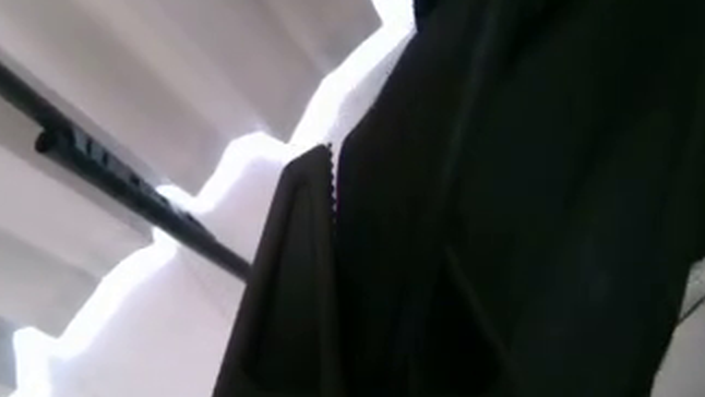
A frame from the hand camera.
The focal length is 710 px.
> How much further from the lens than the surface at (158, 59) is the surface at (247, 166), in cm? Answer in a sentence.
The surface at (247, 166) is 20 cm farther back.
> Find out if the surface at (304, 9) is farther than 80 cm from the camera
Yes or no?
Yes.
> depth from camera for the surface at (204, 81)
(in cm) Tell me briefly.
134 cm.
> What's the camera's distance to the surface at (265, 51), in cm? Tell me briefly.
Approximately 138 cm.
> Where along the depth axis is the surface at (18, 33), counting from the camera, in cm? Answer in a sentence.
It's about 104 cm away.
